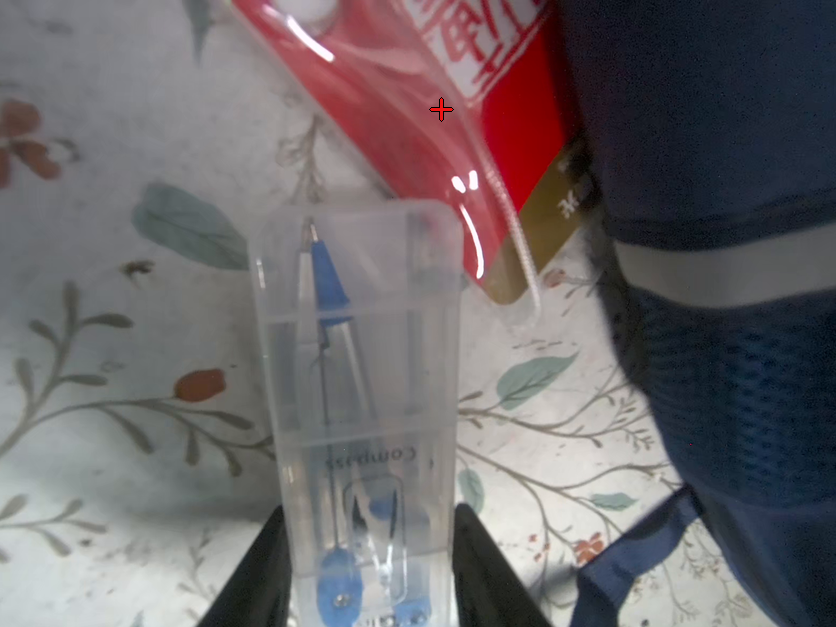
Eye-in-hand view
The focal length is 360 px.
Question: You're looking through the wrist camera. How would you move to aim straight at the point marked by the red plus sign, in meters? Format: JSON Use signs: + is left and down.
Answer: {"left_m": -0.016, "down_m": -0.091}

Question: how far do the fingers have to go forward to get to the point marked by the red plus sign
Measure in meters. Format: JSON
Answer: {"estimate_m": 0.025}

